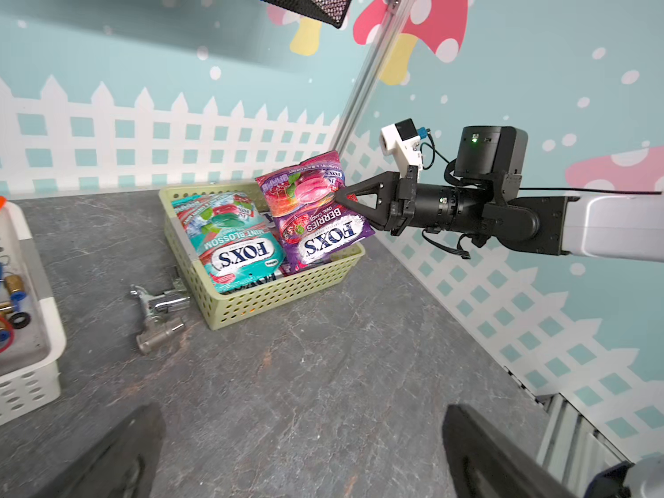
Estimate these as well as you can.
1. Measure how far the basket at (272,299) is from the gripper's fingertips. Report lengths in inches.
13.8
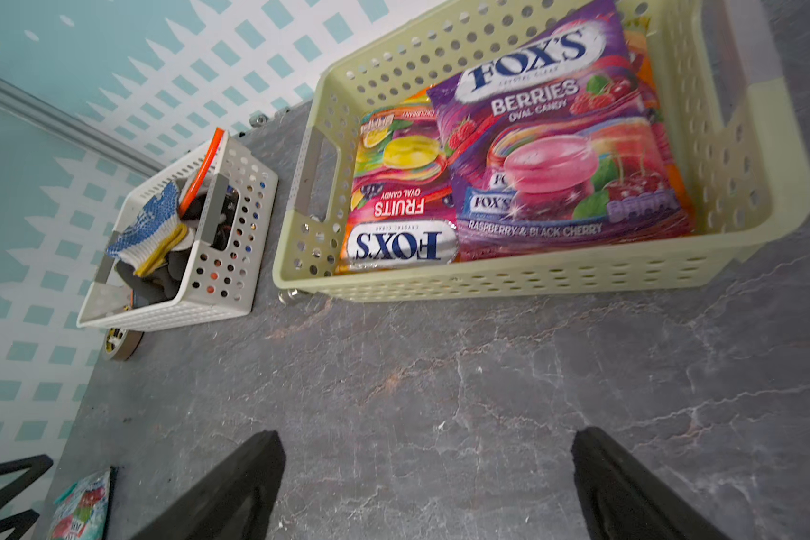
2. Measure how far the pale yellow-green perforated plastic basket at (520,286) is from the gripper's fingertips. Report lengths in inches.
5.4
